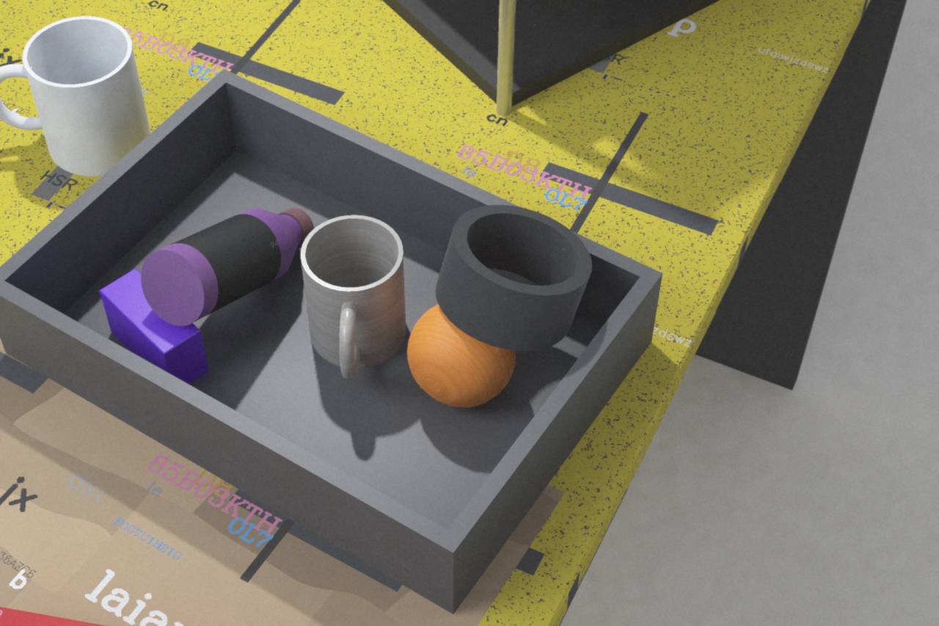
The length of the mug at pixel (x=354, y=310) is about 107 millimetres.
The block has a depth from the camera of 1020 millimetres.
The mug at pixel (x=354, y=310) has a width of 67 millimetres.
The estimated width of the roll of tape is 92 millimetres.
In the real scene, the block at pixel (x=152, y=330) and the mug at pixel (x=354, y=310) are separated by 140 millimetres, point to point.
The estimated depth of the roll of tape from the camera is 957 millimetres.
